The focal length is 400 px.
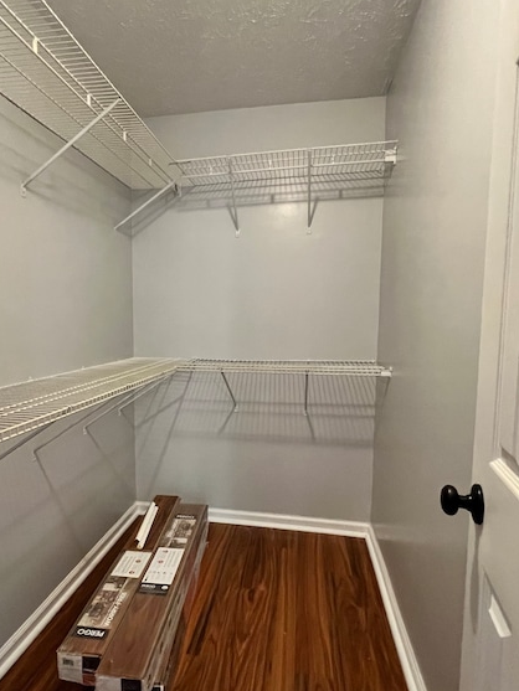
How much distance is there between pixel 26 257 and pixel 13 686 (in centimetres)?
147

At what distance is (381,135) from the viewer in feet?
6.96

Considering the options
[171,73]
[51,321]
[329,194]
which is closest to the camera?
[51,321]

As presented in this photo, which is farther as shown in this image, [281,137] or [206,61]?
[281,137]

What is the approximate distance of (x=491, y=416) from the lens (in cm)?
74

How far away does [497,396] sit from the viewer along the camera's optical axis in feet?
2.36

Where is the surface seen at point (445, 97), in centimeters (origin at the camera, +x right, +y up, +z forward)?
(51, 70, 122)

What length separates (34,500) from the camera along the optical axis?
1.41 m

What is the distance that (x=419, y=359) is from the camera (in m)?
1.41

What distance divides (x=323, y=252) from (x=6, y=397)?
1.66 meters

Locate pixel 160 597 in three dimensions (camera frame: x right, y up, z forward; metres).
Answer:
(-0.38, -0.95, 1.43)

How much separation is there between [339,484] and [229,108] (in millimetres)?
2125

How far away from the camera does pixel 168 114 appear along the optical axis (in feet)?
7.24

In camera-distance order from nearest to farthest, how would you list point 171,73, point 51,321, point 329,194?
point 51,321 < point 171,73 < point 329,194

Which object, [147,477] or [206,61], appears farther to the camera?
[147,477]

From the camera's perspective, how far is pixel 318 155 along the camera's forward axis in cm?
212

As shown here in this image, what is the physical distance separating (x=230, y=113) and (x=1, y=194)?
4.48 ft

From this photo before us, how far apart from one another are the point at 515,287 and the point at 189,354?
1857 millimetres

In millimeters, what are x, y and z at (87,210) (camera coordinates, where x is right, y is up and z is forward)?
(-820, 636, 1824)

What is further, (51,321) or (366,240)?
(366,240)

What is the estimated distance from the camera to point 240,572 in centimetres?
187

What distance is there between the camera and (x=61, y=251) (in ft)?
5.27

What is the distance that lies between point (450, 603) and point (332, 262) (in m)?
1.58
